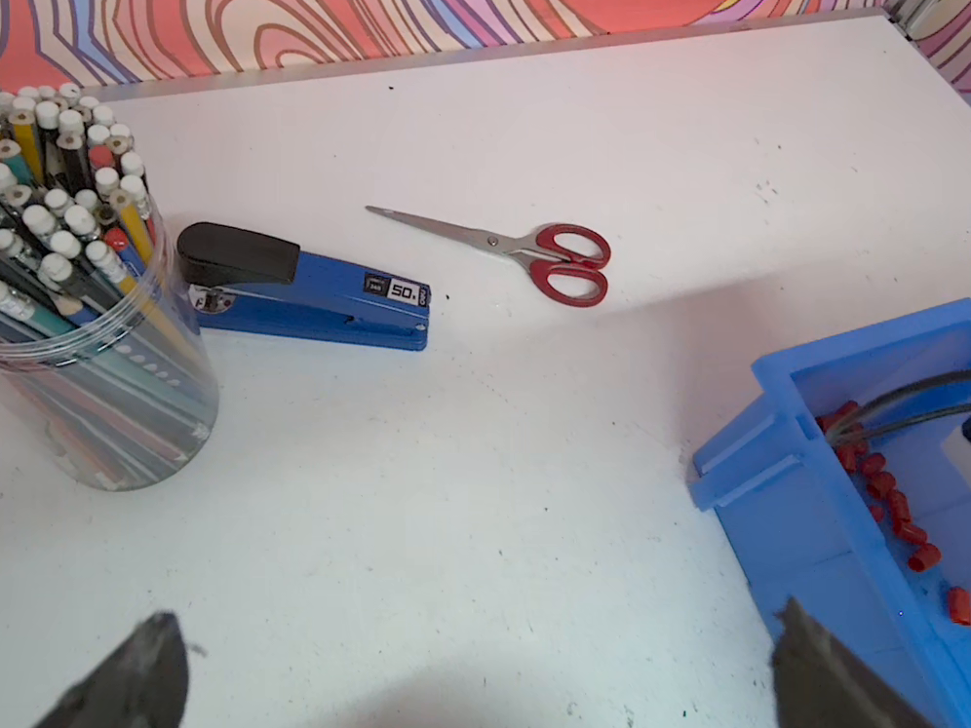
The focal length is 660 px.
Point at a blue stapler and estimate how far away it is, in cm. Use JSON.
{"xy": [263, 287], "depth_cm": 37.4}
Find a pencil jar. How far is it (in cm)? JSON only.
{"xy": [113, 389], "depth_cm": 27.3}
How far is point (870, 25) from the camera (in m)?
0.736
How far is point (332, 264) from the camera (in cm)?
38.6
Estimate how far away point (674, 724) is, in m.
0.332
